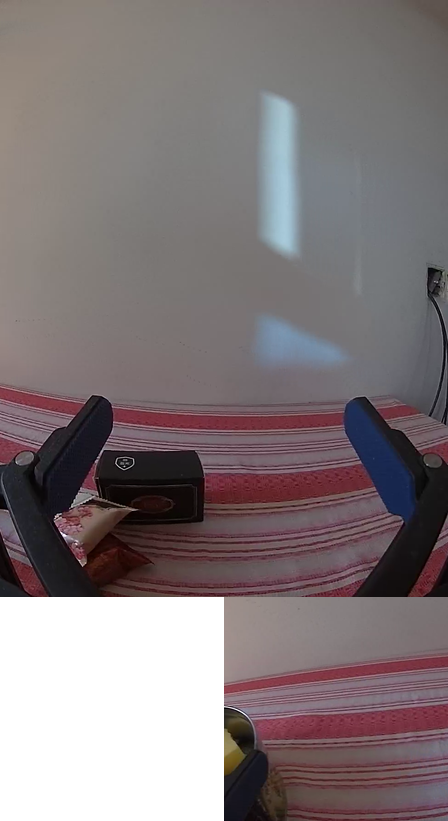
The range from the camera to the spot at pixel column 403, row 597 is 16 inches.
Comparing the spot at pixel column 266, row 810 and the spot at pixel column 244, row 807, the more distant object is the spot at pixel column 266, row 810.
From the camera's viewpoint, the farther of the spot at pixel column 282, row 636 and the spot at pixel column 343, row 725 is the spot at pixel column 282, row 636.
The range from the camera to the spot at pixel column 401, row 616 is 16 inches.
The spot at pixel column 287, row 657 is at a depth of 20 inches.
